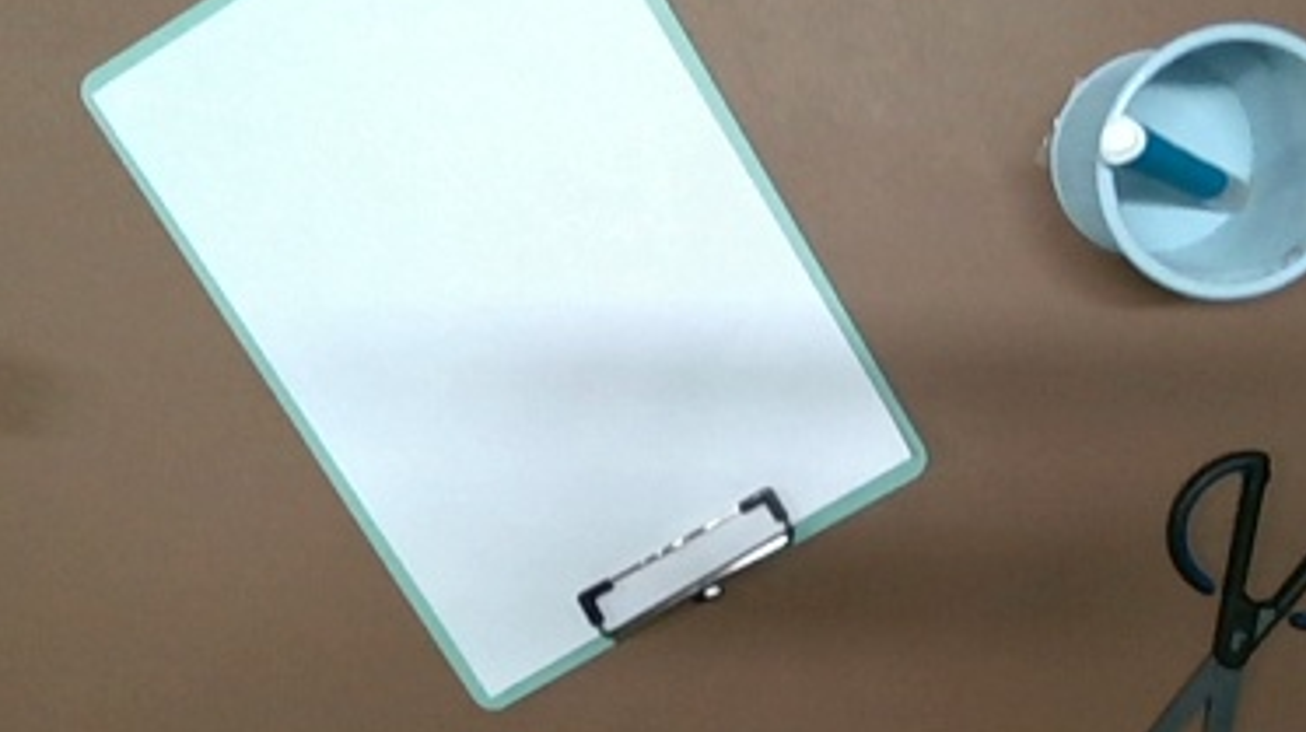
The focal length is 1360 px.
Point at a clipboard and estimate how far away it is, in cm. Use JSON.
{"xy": [442, 155], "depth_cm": 54.4}
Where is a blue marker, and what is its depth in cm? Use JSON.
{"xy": [1136, 148], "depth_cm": 42.6}
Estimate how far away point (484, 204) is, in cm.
54.7
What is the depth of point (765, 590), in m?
0.576
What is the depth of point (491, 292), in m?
0.553
